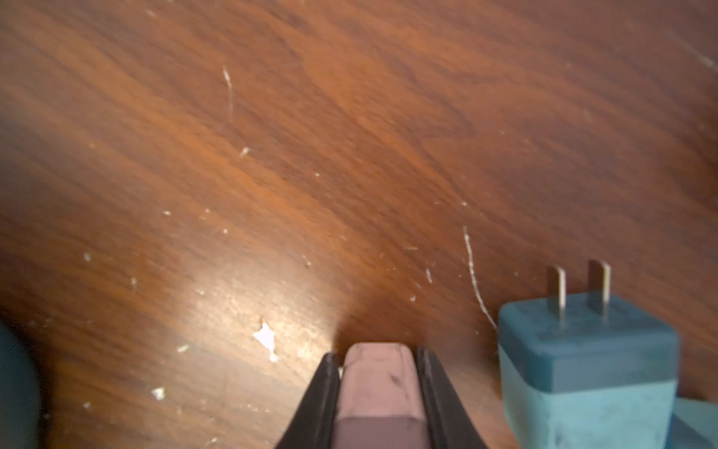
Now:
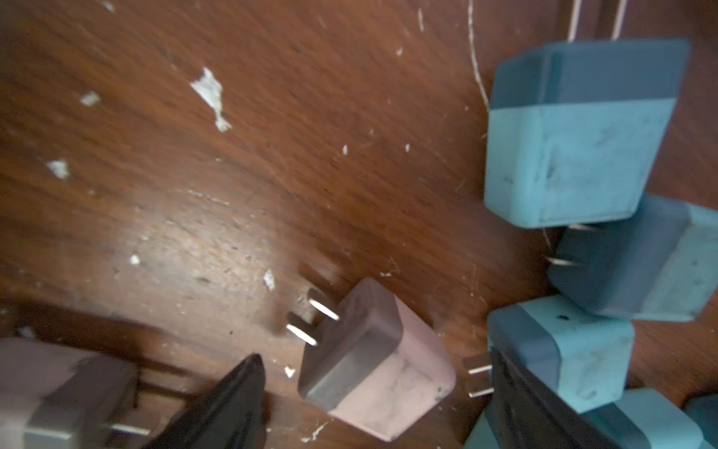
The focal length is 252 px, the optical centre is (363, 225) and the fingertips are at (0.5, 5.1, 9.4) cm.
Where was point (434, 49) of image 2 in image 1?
[443, 294]
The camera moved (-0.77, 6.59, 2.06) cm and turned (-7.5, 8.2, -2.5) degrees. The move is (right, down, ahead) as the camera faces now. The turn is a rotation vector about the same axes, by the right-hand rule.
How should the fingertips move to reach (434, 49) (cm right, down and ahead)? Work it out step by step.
In image 1: (443, 294)
Lens distortion: small
Corrected for the turn = (443, 294) rotated by (7.5, -8.2, 2.5) degrees = (401, 260)
Parallax in y = 260 - 49 = 211 px
Pixels from centre = 260 - 225 = 35 px
Depth = (focal length * move down - pixels from centre * move ahead) / parallax = (252 * 6.59 - 35 * 2.06) / 211 = (1660.68 - 72.1) / 211 = 1588.58 / 211 = 7.5 cm
Right of the camera ~ 2.1 cm
Down from the camera ~ -4.9 cm
Offset = (right, down, depth) - fingertips = (2.1, -4.9, 7.5) - (0.5, 5.1, 9.4) = (1.6, -10.0, -1.9) cm
Between the fingers? no
